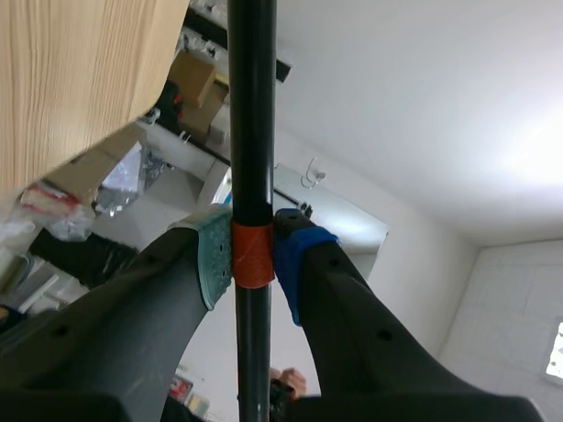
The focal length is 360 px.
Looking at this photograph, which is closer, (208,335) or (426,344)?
(208,335)

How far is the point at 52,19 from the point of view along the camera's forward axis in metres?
0.231

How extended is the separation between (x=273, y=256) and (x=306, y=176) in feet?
7.744

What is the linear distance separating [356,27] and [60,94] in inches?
53.66

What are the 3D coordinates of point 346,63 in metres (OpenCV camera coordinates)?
(0.292, -0.664, 1.604)

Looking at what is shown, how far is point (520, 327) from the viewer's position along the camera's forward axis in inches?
75.02

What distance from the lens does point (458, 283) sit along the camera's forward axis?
2514mm

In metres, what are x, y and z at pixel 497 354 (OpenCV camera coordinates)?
(1.210, 0.805, 1.970)

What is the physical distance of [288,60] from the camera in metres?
1.772

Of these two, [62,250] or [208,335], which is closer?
[62,250]

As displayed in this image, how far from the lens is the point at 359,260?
2.441 m

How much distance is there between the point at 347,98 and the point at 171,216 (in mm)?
1259

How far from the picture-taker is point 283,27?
158.6 centimetres

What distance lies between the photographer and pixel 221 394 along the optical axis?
2.145m

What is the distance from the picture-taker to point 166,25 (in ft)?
1.234

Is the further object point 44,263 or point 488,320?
point 488,320

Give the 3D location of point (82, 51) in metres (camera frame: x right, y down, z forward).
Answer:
(-0.153, -0.122, 0.274)

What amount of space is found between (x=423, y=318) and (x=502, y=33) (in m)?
1.868

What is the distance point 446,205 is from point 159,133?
70.36 inches

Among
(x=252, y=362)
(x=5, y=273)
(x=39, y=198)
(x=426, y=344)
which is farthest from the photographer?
(x=426, y=344)

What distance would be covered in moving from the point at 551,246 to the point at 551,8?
1465 millimetres

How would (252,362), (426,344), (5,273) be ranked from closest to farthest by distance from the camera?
1. (252,362)
2. (5,273)
3. (426,344)

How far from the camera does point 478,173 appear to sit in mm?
1831
